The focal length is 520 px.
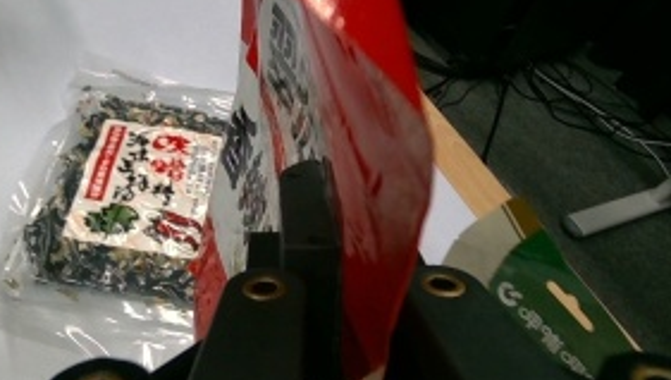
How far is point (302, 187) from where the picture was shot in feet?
0.297

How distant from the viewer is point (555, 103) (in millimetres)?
1874

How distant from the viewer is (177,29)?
524 millimetres

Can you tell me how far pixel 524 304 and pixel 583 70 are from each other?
206.9 centimetres

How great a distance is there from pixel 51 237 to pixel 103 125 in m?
0.111

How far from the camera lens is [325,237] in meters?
0.080

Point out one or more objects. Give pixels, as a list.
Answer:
- red film (347, 118)

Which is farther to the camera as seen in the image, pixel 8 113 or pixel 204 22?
pixel 204 22

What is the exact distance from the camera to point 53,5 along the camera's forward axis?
491mm

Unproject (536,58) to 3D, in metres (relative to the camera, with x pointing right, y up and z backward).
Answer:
(0.709, 0.472, -1.918)

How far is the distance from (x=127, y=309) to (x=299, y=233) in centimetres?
29.2

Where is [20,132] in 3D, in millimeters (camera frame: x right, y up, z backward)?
(-255, 46, -392)

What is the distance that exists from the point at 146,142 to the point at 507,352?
0.386 m

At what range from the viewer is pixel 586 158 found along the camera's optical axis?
1734mm

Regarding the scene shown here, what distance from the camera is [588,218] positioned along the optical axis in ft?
4.963

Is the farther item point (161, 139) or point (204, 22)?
point (204, 22)

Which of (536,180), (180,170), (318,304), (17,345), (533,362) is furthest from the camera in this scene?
(536,180)

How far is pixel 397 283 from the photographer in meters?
0.066
